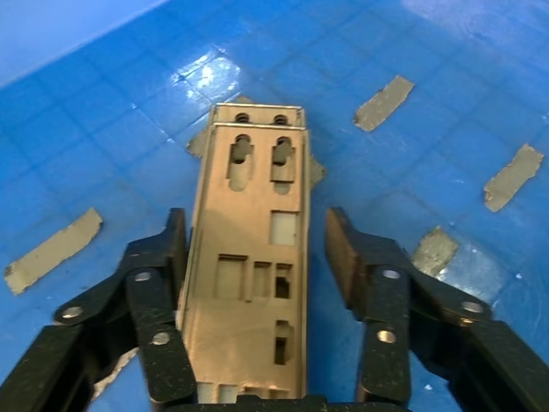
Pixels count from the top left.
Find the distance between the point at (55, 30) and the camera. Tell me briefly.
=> 23.9 cm.
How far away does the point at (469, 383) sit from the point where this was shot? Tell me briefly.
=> Close to 10.5 cm.
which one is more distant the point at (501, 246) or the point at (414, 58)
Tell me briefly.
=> My answer is the point at (414, 58).
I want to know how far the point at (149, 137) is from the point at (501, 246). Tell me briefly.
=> About 18.9 cm, straight-line.
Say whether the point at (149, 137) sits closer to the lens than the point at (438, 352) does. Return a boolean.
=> false
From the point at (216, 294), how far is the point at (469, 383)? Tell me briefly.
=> I get 8.9 cm.
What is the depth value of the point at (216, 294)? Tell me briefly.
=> I'd estimate 15.7 cm.
